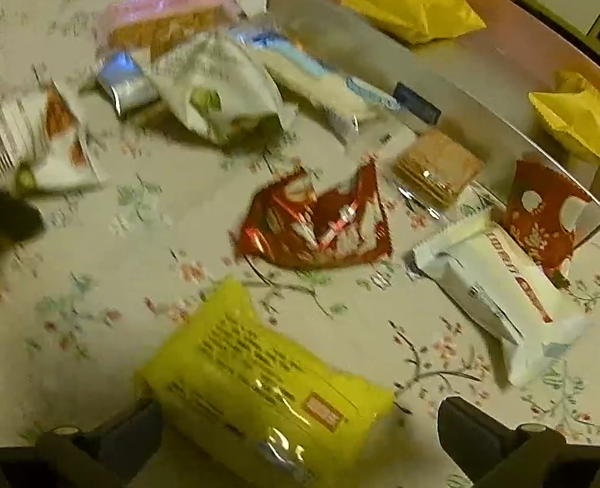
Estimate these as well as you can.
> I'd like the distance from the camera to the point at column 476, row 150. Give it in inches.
about 9.6 in
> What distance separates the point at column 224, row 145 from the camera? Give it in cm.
about 24.0 cm
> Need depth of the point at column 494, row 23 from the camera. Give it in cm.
about 36.0 cm
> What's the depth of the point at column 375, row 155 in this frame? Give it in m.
about 0.251 m
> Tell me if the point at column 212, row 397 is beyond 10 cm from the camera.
yes
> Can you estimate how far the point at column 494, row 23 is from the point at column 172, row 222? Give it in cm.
about 33.9 cm
